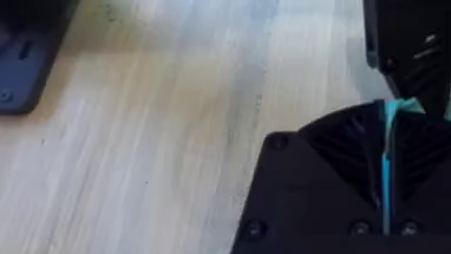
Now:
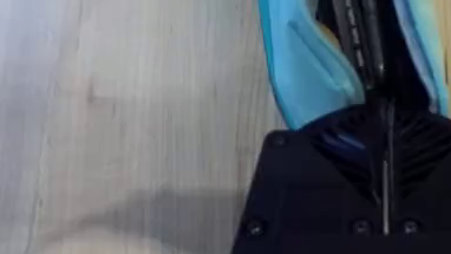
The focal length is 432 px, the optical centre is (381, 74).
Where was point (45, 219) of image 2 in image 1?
out of view
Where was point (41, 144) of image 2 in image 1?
out of view
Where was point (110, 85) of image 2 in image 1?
out of view
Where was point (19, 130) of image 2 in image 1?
out of view
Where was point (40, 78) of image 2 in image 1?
out of view
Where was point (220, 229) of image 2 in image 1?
out of view
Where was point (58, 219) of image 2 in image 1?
out of view
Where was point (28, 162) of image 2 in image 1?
out of view
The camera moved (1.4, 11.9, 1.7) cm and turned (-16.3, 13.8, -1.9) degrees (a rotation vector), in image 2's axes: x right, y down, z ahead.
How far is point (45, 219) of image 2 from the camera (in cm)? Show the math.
In image 1: out of view, so can't triangulate
Depth ≈ 21.4 cm
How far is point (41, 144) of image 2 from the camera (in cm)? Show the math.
In image 1: out of view, so can't triangulate
Depth ≈ 21.8 cm
